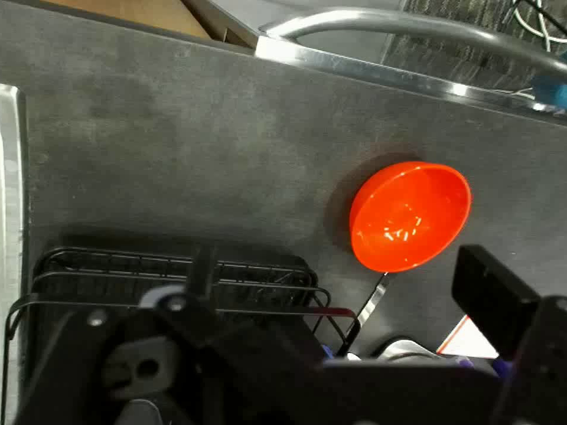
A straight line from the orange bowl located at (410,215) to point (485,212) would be 12 cm long.
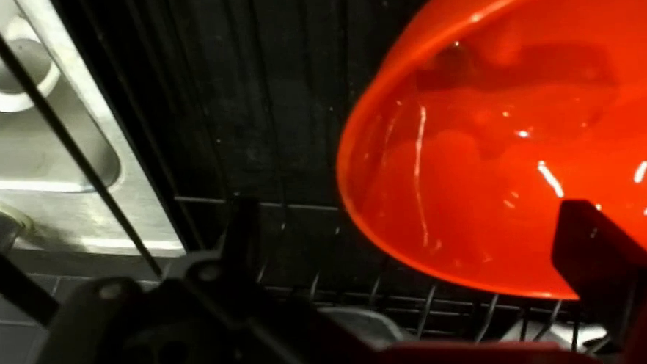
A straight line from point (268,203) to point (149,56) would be 10 cm long.
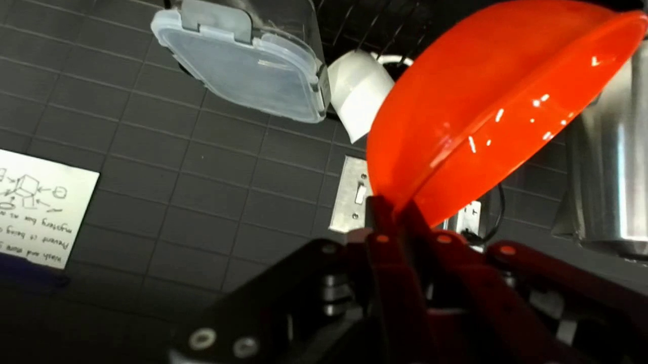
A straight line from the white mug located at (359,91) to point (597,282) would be 37 cm long.
